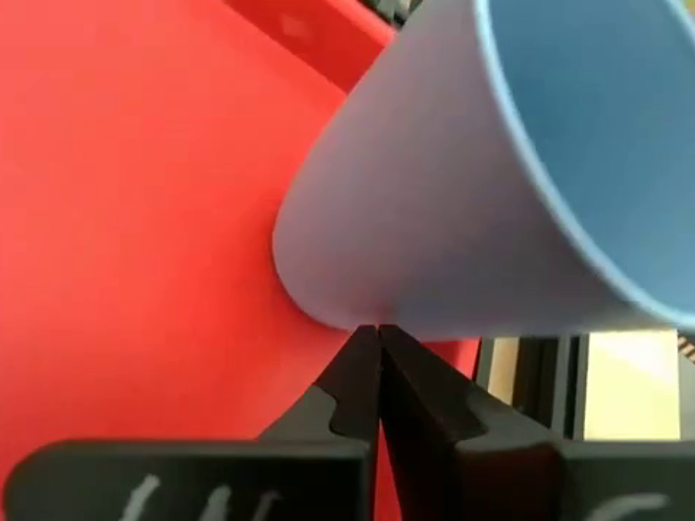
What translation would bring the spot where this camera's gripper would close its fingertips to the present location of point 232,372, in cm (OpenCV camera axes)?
(-3.9, 1.3, 2.2)

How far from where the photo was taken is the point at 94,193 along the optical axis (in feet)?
0.41

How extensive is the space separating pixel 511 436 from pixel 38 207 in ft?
0.39

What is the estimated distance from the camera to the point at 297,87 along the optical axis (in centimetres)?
16.9

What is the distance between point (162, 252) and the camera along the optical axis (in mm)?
130

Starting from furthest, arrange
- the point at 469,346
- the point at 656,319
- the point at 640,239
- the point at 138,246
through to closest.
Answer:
1. the point at 469,346
2. the point at 138,246
3. the point at 640,239
4. the point at 656,319

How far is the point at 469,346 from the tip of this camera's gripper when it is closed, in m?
0.06

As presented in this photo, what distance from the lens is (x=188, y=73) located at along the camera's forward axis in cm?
14.8

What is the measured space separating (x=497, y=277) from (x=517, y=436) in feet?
0.09

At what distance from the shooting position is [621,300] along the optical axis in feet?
0.23

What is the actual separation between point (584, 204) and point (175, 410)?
11.7cm

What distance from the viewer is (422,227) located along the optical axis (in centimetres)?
8.3

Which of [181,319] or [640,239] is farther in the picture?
[181,319]

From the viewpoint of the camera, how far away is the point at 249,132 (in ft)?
0.51

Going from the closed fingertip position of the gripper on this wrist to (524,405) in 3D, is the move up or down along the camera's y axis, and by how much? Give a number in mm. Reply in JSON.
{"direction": "down", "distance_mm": 35}

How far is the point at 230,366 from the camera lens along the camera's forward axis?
0.13 metres

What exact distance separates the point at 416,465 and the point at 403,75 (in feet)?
0.21

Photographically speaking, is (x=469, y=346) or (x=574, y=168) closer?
(x=574, y=168)

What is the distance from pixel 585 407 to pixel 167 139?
0.19 m

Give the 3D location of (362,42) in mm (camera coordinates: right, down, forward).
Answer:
(5, -77, 167)

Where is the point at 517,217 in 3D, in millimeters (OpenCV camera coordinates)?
(24, -6, 68)

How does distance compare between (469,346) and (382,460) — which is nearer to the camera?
(382,460)

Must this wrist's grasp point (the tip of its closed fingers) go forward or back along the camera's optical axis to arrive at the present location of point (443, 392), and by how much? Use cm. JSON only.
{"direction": "back", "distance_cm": 3.8}

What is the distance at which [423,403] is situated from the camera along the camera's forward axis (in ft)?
0.23

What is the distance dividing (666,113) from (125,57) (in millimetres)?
143

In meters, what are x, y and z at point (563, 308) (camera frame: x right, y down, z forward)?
(0.035, 0.008, 0.077)

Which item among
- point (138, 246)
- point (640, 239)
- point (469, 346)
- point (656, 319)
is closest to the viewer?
point (656, 319)
